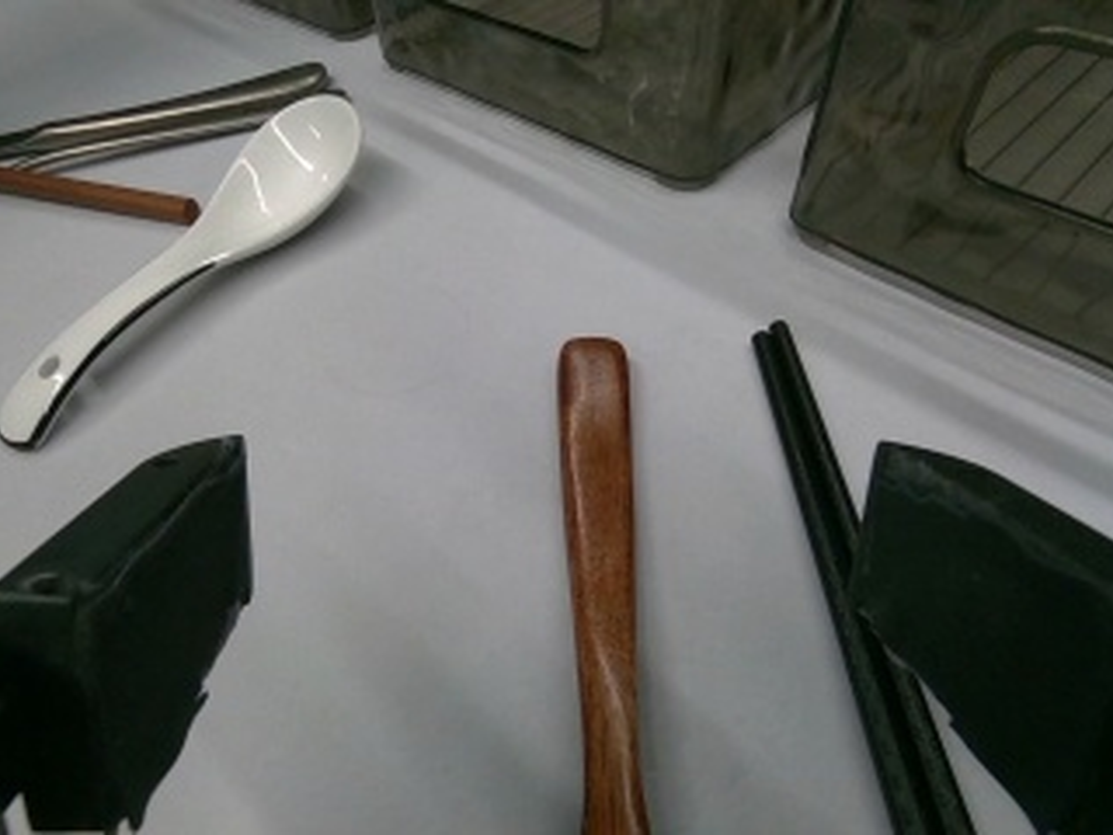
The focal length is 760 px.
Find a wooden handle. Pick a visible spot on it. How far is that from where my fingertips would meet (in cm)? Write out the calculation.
Where the fingertips would meet: at (535, 476), depth ~ 11.2 cm
Wooden handle: at (593, 360), depth ~ 17.0 cm
Ahead = object depth - fingertip depth = 17.0 - 11.2 = 5.8 cm
Right of the fingertips ~ 1.8 cm
Down from the fingertips ~ -2.2 cm
Total distance = sqrt(ahead**2 + right**2 + down**2) = sqrt(5.8**2 + 1.8**2 + (-2.2)**2) = 6.5 cm
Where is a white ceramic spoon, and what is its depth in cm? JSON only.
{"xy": [283, 182], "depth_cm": 22.1}
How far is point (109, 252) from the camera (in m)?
0.233
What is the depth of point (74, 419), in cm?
18.8
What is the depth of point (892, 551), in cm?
8.4
